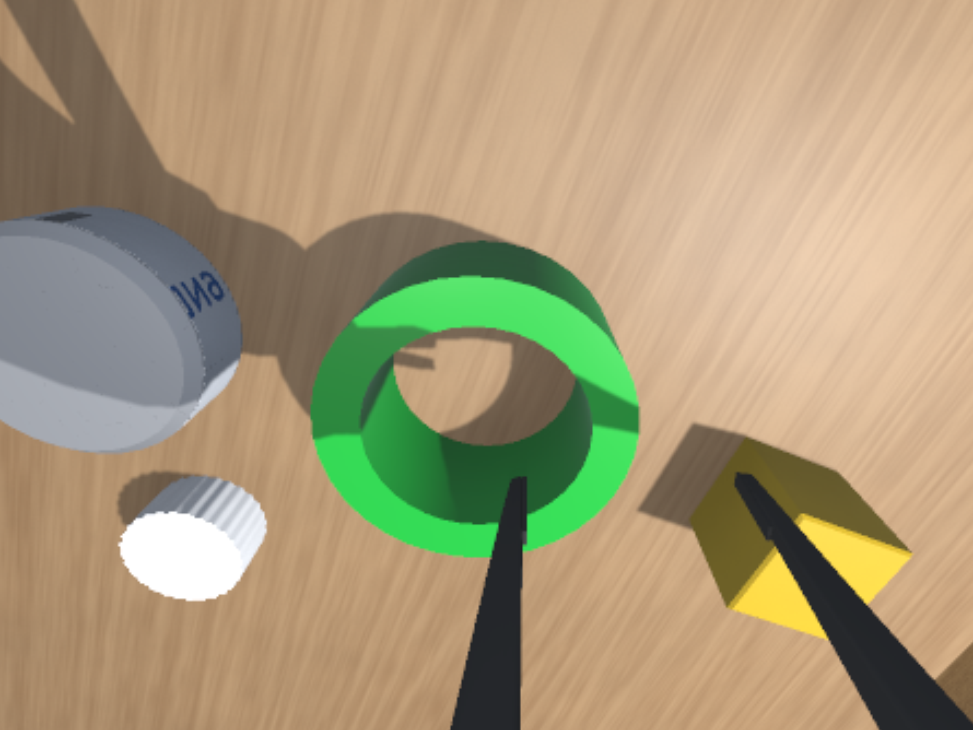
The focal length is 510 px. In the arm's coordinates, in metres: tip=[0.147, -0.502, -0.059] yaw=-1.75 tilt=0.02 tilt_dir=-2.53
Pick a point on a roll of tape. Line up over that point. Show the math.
Roll of tape: pixel (442, 471)
Where the gripper would land: (622, 451)
Gap right in the picture ≈ -0.066 m
Gap up in the picture ≈ -0.025 m
Picture right, in the arm's axes = (cos(yaw), sin(yaw)) = (cos(-1.75), sin(-1.75)) = (-0.178, -0.984)
Picture up, in the arm's axes = (-sin(yaw), cos(yaw)) = (0.984, -0.178)
Move = gap right × picture right + gap up × picture up = -0.066 × (-0.178, -0.984) + (-0.025) × (0.984, -0.178) = (-0.013, 0.069) m
New position = tip + move = (0.147, -0.502) + (-0.013, 0.069) = (0.134, -0.433) m
Length of the move = √((-0.013)² + 0.069²) = 0.070 m
Lined up before moving (within 0.02 m)? 0.070 ≥ 0.02, so no
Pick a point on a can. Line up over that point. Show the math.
Can: pixel (99, 328)
Where the gripper would land: (622, 451)
Gap right in the picture ≈ -0.168 m
Gap up in the picture ≈ 0.044 m
Picture right, in the arm's axes = (cos(yaw), sin(yaw)) = (cos(-1.75), sin(-1.75)) = (-0.178, -0.984)
Picture up, in the arm's axes = (-sin(yaw), cos(yaw)) = (0.984, -0.178)
Move = gap right × picture right + gap up × picture up = -0.168 × (-0.178, -0.984) + 0.044 × (0.984, -0.178) = (0.073, 0.157) m
New position = tip + move = (0.147, -0.502) + (0.073, 0.157) = (0.220, -0.345) m
Length of the move = √(0.073² + 0.157²) = 0.173 m
Lined up before moving (within 0.02 m)? 0.173 ≥ 0.02, so no
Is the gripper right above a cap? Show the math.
Cap: pixel (195, 538)
Where the gripper would land: (622, 451)
Gap right in the picture ≈ -0.170 m
Gap up in the picture ≈ -0.055 m
Picture right, in the arm's axes = (cos(yaw), sin(yaw)) = (cos(-1.75), sin(-1.75)) = (-0.178, -0.984)
Picture up, in the arm's axes = (-sin(yaw), cos(yaw)) = (0.984, -0.178)
Move = gap right × picture right + gap up × picture up = -0.170 × (-0.178, -0.984) + (-0.055) × (0.984, -0.178) = (-0.024, 0.177) m
New position = tip + move = (0.147, -0.502) + (-0.024, 0.177) = (0.123, -0.325) m
Length of the move = √((-0.024)² + 0.177²) = 0.179 m
Lined up (within 0.02 m)? 0.179 ≥ 0.02, so no
